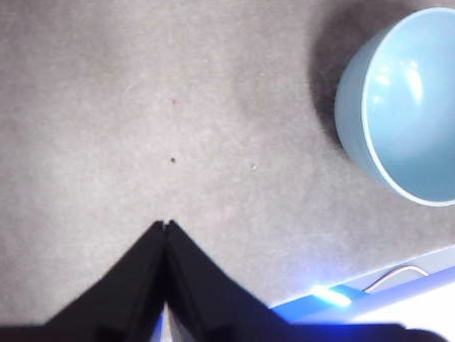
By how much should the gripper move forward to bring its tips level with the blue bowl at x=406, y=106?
21.9 centimeters
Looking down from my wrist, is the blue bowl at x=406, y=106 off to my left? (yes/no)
no
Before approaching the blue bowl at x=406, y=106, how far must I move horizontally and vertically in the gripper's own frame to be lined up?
right 17.5 centimeters, down 2.2 centimeters
